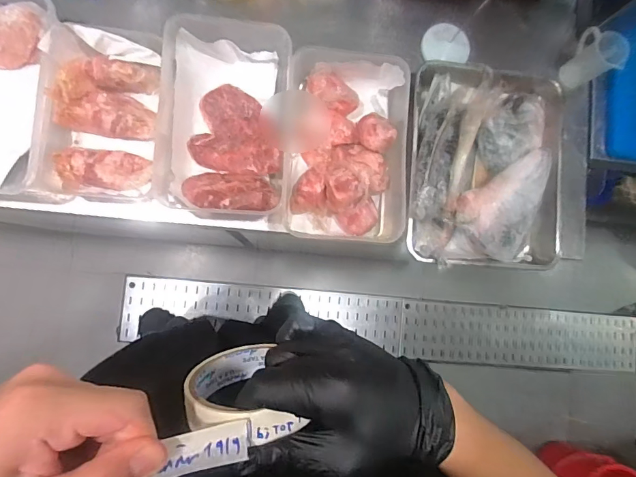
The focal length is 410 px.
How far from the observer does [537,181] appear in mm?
565

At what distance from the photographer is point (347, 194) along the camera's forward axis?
1.734 feet

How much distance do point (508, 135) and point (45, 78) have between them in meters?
0.613

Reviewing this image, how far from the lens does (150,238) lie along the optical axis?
1.342 metres

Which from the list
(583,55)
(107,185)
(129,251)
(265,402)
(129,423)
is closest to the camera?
(129,423)

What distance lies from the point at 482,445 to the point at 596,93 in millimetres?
637

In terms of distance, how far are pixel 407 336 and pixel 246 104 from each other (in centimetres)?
109.9

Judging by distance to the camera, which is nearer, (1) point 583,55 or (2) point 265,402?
(2) point 265,402

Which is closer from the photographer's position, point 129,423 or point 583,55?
point 129,423

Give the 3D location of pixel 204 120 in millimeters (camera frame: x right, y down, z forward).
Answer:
(-161, -168, 587)

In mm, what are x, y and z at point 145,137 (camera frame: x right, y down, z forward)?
(-236, -139, 565)

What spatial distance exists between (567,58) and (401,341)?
102.3 centimetres

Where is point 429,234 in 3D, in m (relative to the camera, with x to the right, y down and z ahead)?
(0.155, -0.005, 0.559)

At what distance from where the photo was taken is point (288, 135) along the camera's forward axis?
22.47 inches

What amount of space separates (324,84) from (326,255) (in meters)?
0.803

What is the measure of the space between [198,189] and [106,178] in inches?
4.67

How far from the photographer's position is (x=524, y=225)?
1.862 ft

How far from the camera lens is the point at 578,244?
64.4cm

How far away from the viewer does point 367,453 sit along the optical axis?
0.248 metres

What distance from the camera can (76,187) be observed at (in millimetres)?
542

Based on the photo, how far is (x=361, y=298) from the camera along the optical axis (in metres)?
1.412

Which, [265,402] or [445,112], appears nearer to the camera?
[265,402]

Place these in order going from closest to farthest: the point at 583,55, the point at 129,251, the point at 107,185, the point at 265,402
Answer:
the point at 265,402 → the point at 107,185 → the point at 583,55 → the point at 129,251
